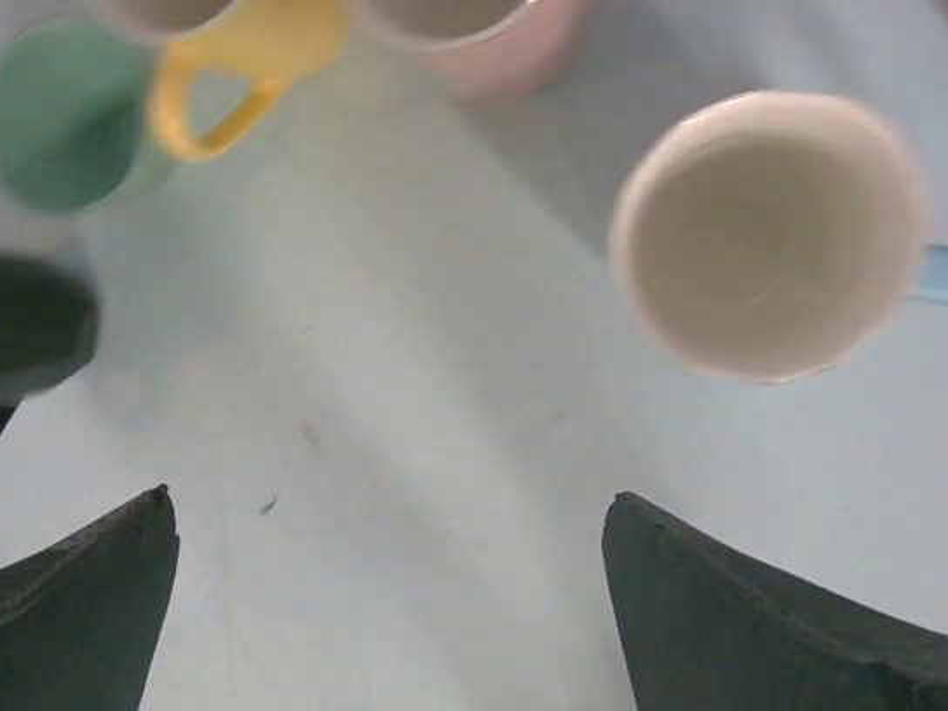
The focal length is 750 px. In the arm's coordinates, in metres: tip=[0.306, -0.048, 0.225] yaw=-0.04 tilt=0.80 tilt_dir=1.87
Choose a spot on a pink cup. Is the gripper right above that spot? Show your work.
Pink cup: pixel (495, 44)
Going straight down, the gripper lands at: (541, 390)
Offset right in the picture ≈ -0.005 m
Offset up in the picture ≈ 0.124 m
Picture right, in the arm's axes = (cos(yaw), sin(yaw)) = (cos(-0.04), sin(-0.04)) = (0.999, -0.040)
Picture up, in the arm's axes = (-sin(yaw), cos(yaw)) = (0.040, 0.999)
Move = offset right × picture right + offset up × picture up = -0.005 × (0.999, -0.040) + 0.124 × (0.040, 0.999) = (0.000, 0.124) m
Goal = tip + move = (0.306, -0.048) + (0.000, 0.124) = (0.306, 0.076) m
Distance to move = √(0.000² + 0.124²) = 0.124 m
Lined up (within 0.02 m)? 0.124 ≥ 0.02, so no
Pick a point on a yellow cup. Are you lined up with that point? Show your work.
Yellow cup: pixel (269, 42)
Going straight down, the gripper lands at: (541, 390)
Offset right in the picture ≈ -0.103 m
Offset up in the picture ≈ 0.143 m
Picture right, in the arm's axes = (cos(yaw), sin(yaw)) = (cos(-0.04), sin(-0.04)) = (0.999, -0.040)
Picture up, in the arm's axes = (-sin(yaw), cos(yaw)) = (0.040, 0.999)
Move = offset right × picture right + offset up × picture up = -0.103 × (0.999, -0.040) + 0.143 × (0.040, 0.999) = (-0.097, 0.147) m
Goal = tip + move = (0.306, -0.048) + (-0.097, 0.147) = (0.209, 0.099) m
Distance to move = √((-0.097)² + 0.147²) = 0.176 m
Lined up (within 0.02 m)? 0.176 ≥ 0.02, so no
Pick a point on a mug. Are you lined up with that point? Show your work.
Mug: pixel (725, 248)
Going straight down, the gripper lands at: (541, 390)
Offset right in the picture ≈ 0.076 m
Offset up in the picture ≈ 0.063 m
Picture right, in the arm's axes = (cos(yaw), sin(yaw)) = (cos(-0.04), sin(-0.04)) = (0.999, -0.040)
Picture up, in the arm's axes = (-sin(yaw), cos(yaw)) = (0.040, 0.999)
Move = offset right × picture right + offset up × picture up = 0.076 × (0.999, -0.040) + 0.063 × (0.040, 0.999) = (0.078, 0.060) m
Goal = tip + move = (0.306, -0.048) + (0.078, 0.060) = (0.384, 0.012) m
Distance to move = √(0.078² + 0.060²) = 0.098 m
Lined up (within 0.02 m)? 0.098 ≥ 0.02, so no
